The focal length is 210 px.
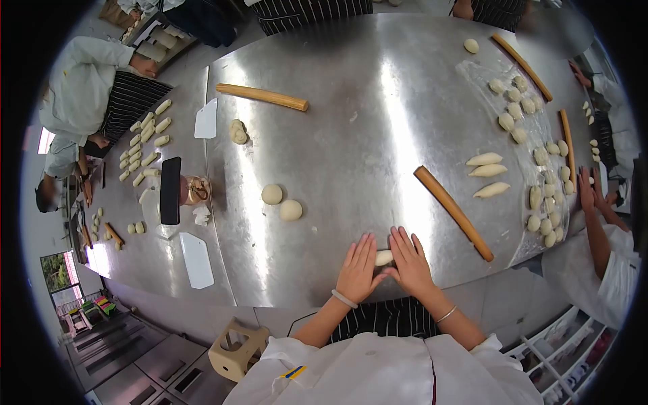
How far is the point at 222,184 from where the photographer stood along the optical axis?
0.491 meters

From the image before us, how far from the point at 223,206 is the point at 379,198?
0.397m

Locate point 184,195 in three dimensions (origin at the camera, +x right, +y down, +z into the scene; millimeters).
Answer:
(-357, -25, 407)

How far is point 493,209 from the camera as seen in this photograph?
0.402 metres

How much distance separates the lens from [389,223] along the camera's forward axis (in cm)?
44.0

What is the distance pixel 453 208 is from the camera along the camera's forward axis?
399 millimetres

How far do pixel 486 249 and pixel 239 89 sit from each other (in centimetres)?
74.5

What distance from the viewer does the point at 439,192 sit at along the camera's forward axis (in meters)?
0.402

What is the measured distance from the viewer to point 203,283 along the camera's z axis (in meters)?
0.516

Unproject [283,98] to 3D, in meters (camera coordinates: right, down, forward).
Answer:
(-0.114, -0.249, 0.428)

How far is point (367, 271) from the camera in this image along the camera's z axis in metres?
0.414

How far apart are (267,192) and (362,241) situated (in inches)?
9.41

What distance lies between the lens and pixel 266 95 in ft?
1.423

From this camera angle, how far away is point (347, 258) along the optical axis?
1.461ft

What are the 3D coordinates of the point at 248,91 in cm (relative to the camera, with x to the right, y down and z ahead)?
(-21.6, -29.1, 43.9)

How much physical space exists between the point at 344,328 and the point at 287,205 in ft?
1.140
